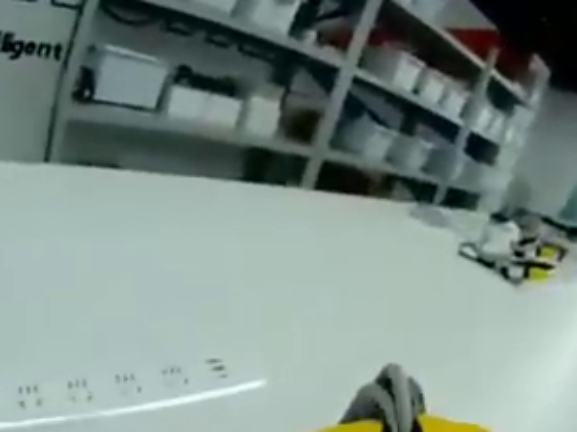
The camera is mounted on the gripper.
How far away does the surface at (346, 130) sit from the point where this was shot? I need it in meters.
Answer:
3.02 m.
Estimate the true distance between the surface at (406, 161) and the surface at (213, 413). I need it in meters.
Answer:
Approximately 3.12 m.
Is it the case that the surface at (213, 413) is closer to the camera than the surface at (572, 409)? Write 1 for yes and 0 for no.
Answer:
1
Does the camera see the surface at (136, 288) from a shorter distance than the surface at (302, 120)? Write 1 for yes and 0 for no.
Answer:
1
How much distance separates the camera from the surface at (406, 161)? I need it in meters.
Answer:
Its depth is about 3.18 m.
